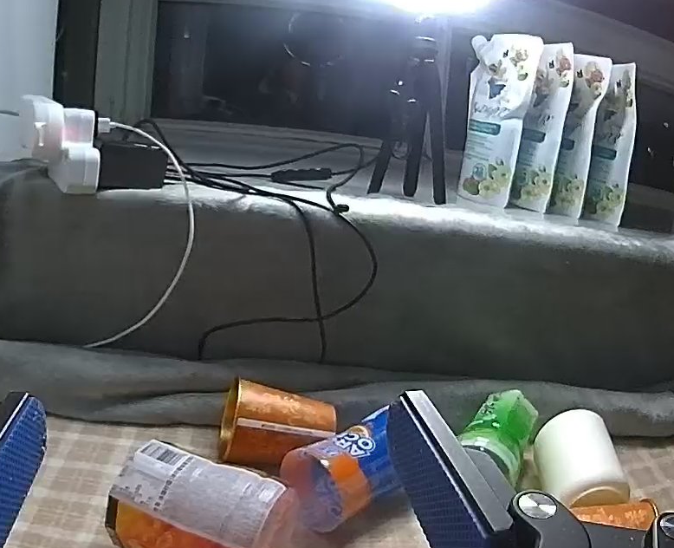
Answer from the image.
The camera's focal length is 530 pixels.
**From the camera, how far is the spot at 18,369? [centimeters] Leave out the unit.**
40.1

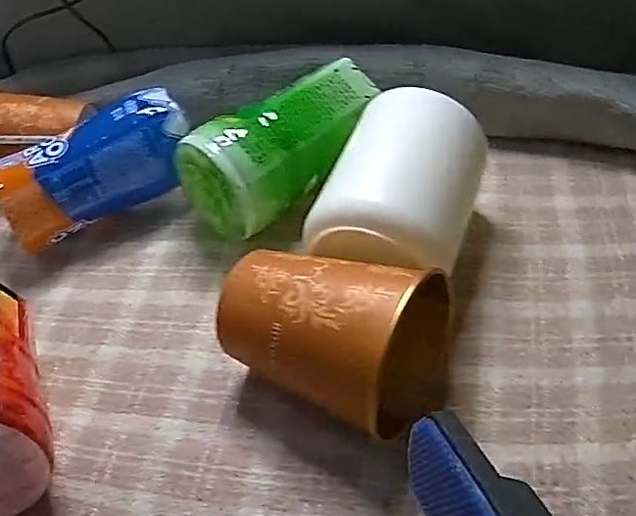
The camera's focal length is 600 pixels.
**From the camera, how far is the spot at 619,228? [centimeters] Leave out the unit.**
31.3

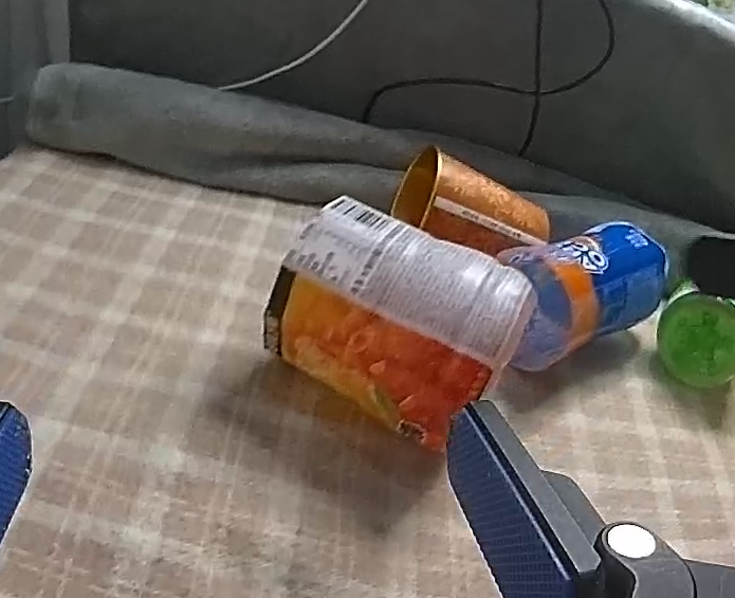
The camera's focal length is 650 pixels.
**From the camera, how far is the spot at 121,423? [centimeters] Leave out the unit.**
24.3

